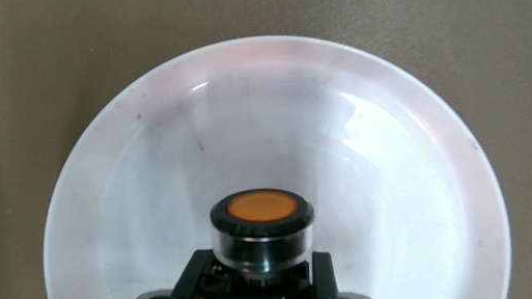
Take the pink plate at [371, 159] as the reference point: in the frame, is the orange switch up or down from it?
Down.
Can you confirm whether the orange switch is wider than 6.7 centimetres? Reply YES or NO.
NO.
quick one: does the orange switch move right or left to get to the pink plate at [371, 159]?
Right.
